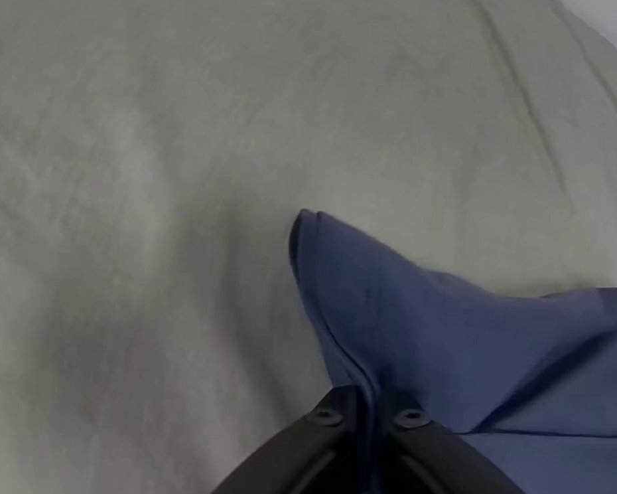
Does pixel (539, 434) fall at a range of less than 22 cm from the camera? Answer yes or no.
yes

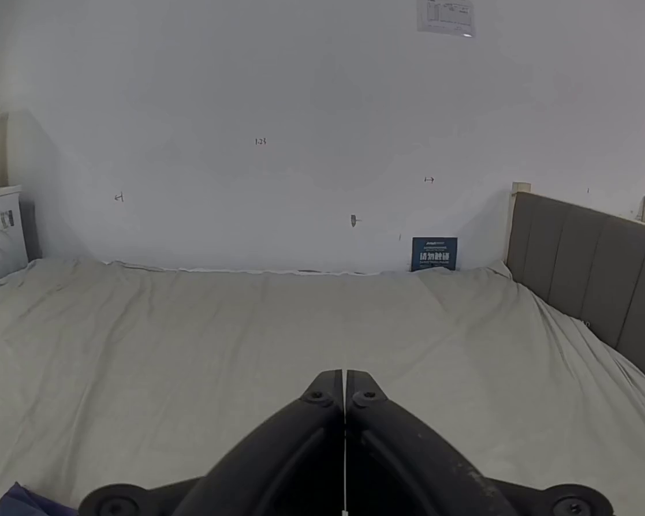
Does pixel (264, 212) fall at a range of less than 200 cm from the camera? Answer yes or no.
yes

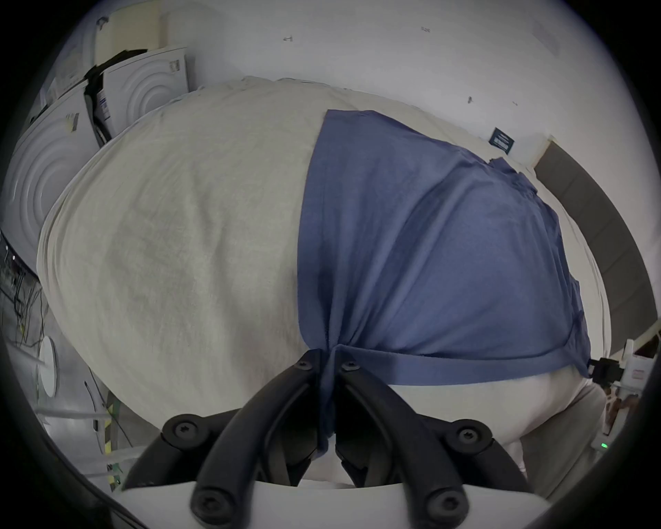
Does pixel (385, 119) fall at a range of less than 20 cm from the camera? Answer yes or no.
no

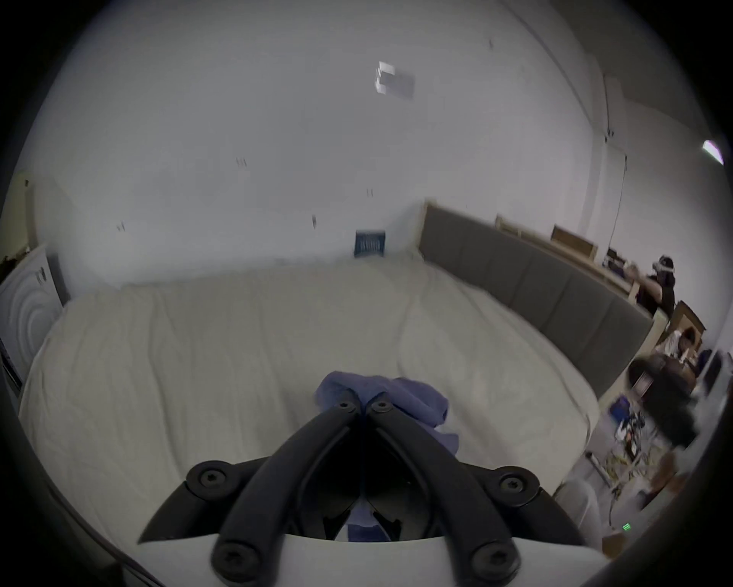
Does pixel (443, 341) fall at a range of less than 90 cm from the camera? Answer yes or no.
yes

